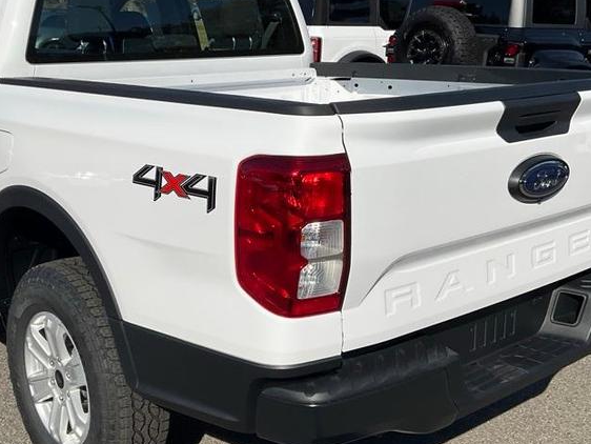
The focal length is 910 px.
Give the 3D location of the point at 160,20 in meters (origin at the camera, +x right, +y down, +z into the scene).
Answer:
(-0.62, -0.92, 4.15)

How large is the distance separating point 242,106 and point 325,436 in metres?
0.91

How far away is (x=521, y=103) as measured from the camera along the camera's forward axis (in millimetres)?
2806

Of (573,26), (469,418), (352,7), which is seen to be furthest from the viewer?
(352,7)

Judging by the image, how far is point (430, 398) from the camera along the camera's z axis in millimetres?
2635

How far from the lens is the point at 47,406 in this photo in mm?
3306

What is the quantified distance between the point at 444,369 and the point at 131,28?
2.23m

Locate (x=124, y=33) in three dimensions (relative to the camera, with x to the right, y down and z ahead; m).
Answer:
(-0.76, -0.83, 4.02)

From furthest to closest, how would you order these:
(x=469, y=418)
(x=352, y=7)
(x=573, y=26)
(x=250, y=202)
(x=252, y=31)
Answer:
(x=352, y=7) → (x=573, y=26) → (x=252, y=31) → (x=469, y=418) → (x=250, y=202)

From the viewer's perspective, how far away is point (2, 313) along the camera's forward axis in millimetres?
3667

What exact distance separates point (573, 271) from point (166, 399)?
1.49 metres

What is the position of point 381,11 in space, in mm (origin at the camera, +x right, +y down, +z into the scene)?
(1206, -2978, 13048)

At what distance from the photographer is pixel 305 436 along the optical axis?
7.98 ft

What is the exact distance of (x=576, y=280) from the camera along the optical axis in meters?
3.28

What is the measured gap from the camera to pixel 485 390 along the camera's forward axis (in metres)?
2.85

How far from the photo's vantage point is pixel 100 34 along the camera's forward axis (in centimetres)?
391

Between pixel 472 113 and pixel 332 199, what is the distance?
0.57 m

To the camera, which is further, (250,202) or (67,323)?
(67,323)

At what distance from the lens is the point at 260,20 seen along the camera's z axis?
15.2 feet

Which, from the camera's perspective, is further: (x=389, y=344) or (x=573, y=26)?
(x=573, y=26)

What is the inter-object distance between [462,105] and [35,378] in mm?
1817

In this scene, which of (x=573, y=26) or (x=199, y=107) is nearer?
(x=199, y=107)

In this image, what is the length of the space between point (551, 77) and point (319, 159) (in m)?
1.78
